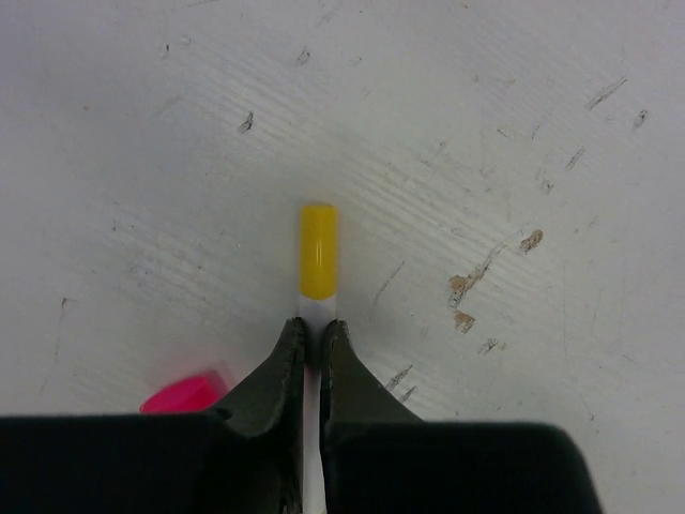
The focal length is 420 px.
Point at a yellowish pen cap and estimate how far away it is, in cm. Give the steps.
Pixel: (317, 218)
Endpoints: (317, 299), (319, 205)
Size in pixels = √((319 − 317)² + (299 − 205)²) = 94 px
Physical size ≈ 3.2 cm
Depth = focal length × physical size ÷ size in pixels = 420 × 3.2 ÷ 94 = 14.3 cm
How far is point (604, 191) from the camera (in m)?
0.146
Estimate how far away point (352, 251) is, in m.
0.146
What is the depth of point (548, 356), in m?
0.158
